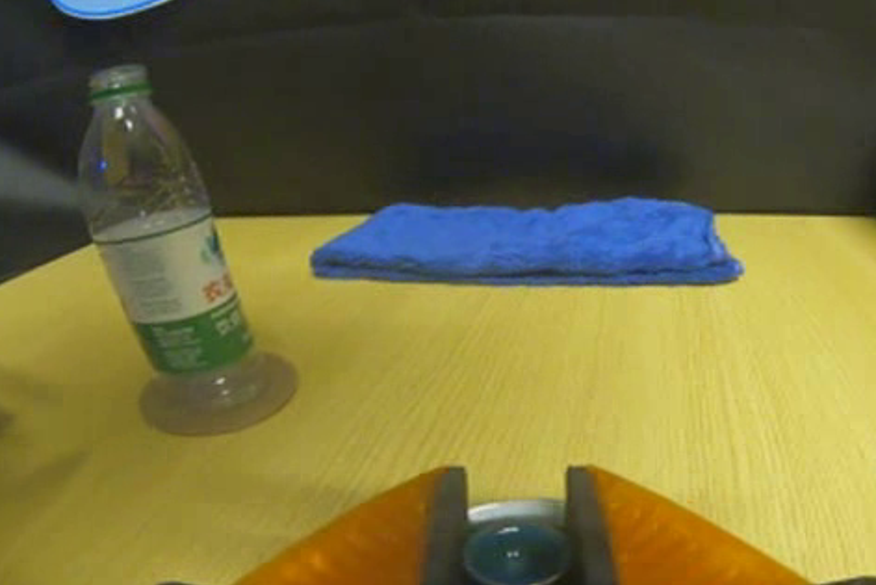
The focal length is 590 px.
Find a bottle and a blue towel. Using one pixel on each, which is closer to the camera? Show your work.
Bottle: at (223, 383), depth ≈ 31.1 cm
Blue towel: at (620, 238), depth ≈ 51.4 cm
Compare the depths: 31.1 < 51.4
Answer: bottle
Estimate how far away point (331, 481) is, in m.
0.253
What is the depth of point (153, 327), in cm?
27.8
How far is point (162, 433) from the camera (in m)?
0.283
